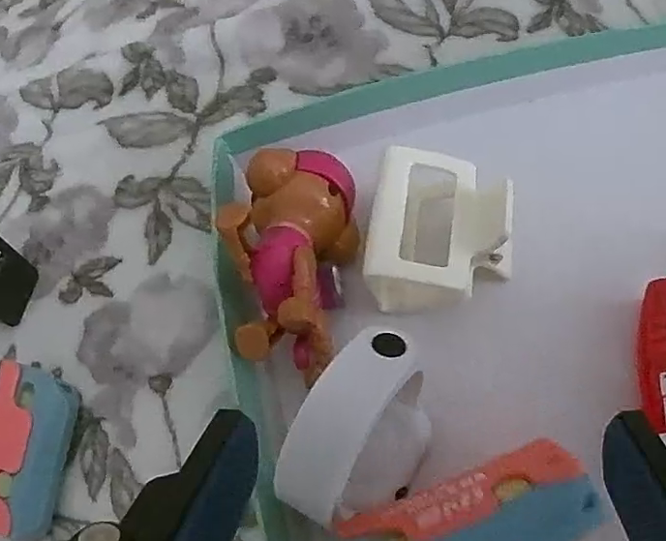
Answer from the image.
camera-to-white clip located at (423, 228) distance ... 19.0 centimeters
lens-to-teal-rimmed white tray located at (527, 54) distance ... 21.5 centimeters
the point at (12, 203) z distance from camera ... 28.1 centimeters
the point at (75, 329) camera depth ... 23.9 centimeters
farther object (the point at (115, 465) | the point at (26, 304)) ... the point at (26, 304)
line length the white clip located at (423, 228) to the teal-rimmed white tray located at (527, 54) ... 8.9 centimeters
